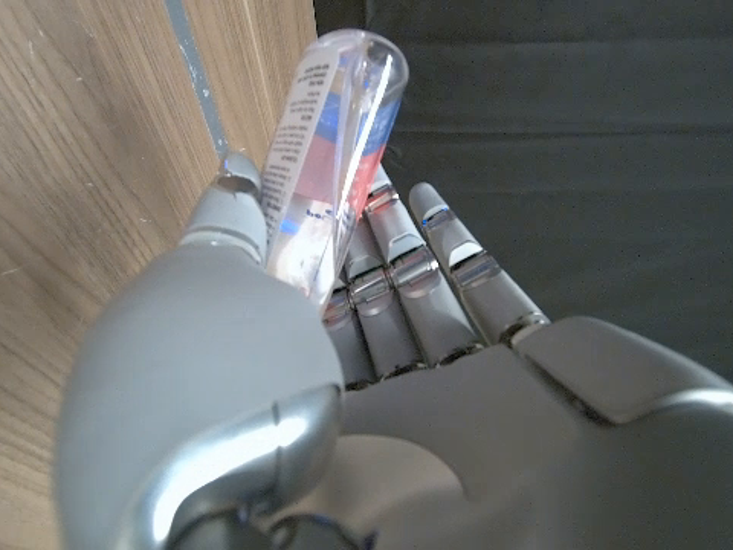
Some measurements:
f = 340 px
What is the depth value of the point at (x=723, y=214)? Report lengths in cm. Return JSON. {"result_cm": 51.9}
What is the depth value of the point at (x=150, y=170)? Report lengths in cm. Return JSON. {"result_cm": 23.9}
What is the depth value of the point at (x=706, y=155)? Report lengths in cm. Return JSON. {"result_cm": 47.3}
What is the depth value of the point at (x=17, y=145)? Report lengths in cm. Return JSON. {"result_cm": 16.3}
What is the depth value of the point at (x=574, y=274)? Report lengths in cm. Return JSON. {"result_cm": 64.2}
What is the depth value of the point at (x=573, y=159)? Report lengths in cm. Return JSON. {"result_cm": 50.9}
